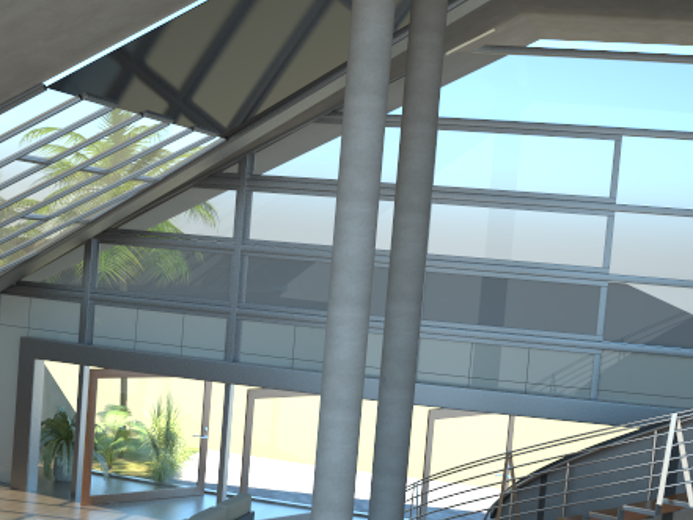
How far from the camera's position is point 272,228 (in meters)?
19.2

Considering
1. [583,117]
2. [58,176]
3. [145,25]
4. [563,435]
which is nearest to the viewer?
[145,25]

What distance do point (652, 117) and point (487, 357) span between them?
3715 mm

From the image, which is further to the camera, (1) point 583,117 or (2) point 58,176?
(1) point 583,117

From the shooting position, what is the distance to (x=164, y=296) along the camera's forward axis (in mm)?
19731

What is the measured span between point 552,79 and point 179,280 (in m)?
5.82

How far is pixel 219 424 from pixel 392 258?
15.7m

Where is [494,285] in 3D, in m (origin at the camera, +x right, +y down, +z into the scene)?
(1.93, 0.34, 18.33)

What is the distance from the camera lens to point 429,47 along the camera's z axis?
14487 mm

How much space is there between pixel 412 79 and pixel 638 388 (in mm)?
5808

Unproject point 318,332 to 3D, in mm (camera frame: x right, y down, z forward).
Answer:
(-385, 987, 18939)

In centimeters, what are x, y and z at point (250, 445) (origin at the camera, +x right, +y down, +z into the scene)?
(-130, 251, 1874)

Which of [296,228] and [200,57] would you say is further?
[296,228]

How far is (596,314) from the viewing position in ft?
59.3

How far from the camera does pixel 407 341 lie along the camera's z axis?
14.5m

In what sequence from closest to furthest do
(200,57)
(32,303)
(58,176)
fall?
(200,57), (58,176), (32,303)

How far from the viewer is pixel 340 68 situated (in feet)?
55.1

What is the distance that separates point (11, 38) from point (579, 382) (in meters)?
9.33

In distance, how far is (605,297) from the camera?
18.0 m

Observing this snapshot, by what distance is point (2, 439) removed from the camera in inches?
824

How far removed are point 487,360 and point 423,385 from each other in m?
0.92

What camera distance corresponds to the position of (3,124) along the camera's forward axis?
13.6m

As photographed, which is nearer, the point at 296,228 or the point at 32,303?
the point at 296,228
